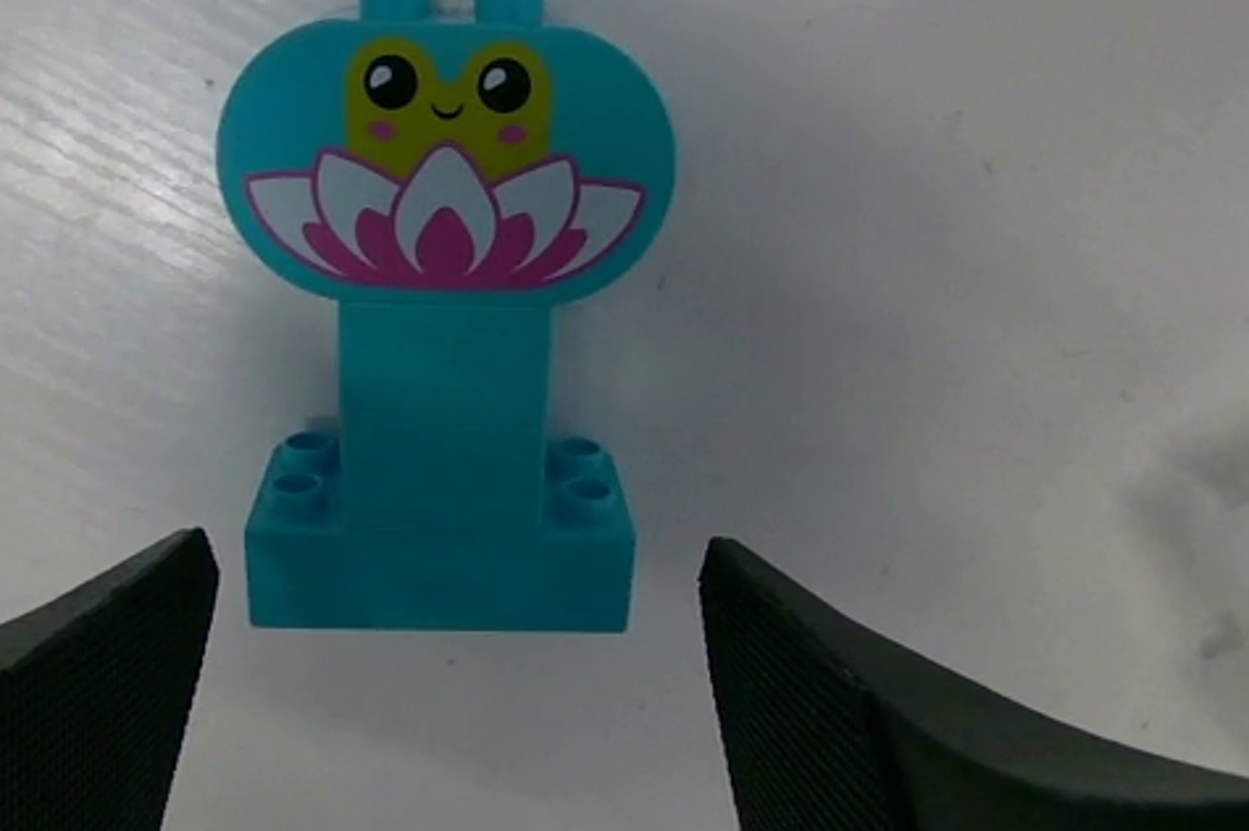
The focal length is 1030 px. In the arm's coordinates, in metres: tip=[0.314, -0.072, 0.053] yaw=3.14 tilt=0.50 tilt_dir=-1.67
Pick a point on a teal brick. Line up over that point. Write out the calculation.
Teal brick: at (440, 385)
Going straight down, the gripper lands at: (452, 508)
Error right in the image ~ -0.001 m
Error up in the image ~ 0.021 m
Image right, in the arm's axes = (cos(yaw), sin(yaw)) = (cos(3.14), sin(3.14)) = (-1.000, 0.002)
Image up, in the arm's axes = (-sin(yaw), cos(yaw)) = (-0.002, -1.000)
Move = error right * image right + error up * image up = -0.001 * (-1.000, 0.002) + 0.021 * (-0.002, -1.000) = (0.001, -0.021) m
New position = tip + move = (0.314, -0.072) + (0.001, -0.021) = (0.315, -0.093) m
Length of the move = sqrt(0.001**2 + (-0.021)**2) = 0.021 m
Lined up already (within 0.02 m)? 0.021 >= 0.02, so no
